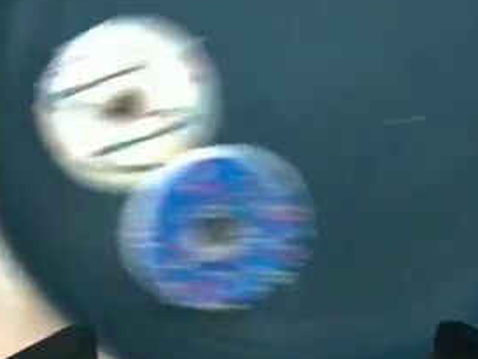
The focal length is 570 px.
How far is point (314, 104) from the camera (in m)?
0.164
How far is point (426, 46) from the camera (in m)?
0.159
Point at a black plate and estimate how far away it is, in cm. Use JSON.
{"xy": [422, 53], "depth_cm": 16.0}
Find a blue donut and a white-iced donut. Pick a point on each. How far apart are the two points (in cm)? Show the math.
Blue donut: at (217, 221), depth ≈ 14.8 cm
White-iced donut: at (128, 88), depth ≈ 14.9 cm
Offset in the image plane ≈ 4.2 cm
Depth offset = 14.9 - 14.8 = 0.1 cm
Total distance = sqrt(offset in the image plane^2 + depth offset^2) = sqrt(4.2^2 + 0.1^2) = 4.2 cm
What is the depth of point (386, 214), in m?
0.167
